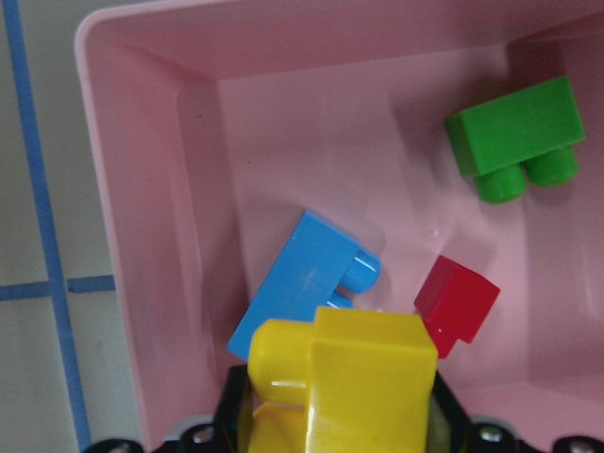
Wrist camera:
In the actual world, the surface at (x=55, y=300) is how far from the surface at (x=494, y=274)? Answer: 295 millimeters.
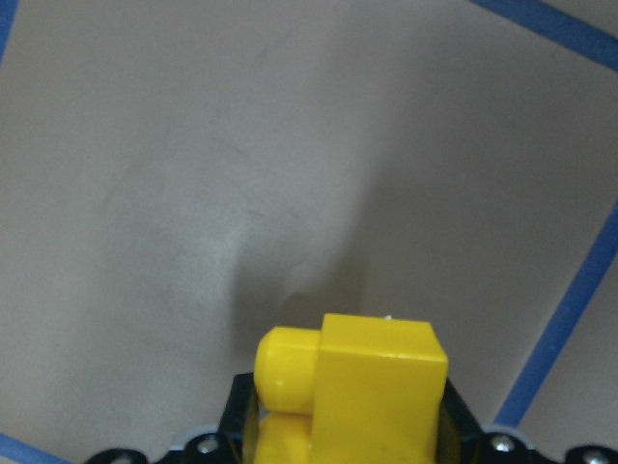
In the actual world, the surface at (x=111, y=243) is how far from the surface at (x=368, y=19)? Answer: 134 millimeters.
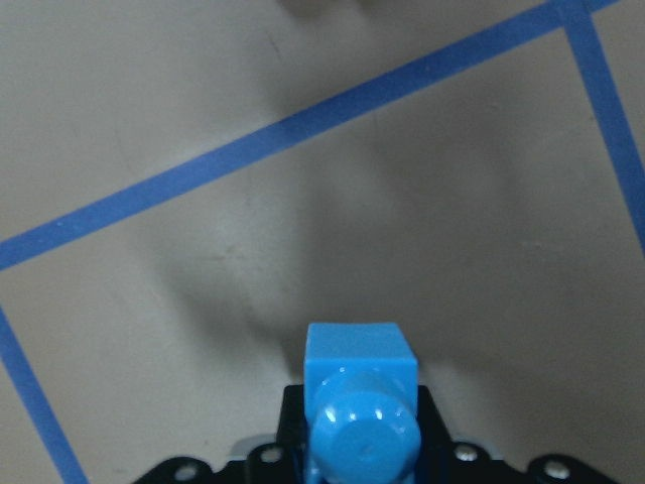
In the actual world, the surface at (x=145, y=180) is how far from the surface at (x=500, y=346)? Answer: 145 millimeters.
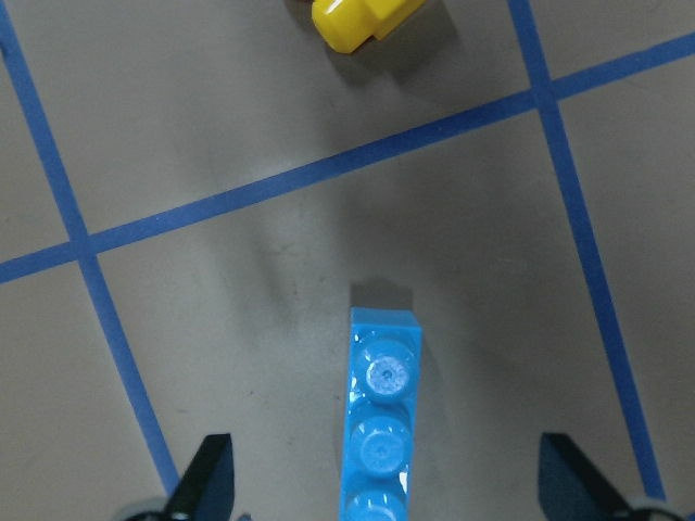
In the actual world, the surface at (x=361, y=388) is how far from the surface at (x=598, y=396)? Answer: 129 millimeters.
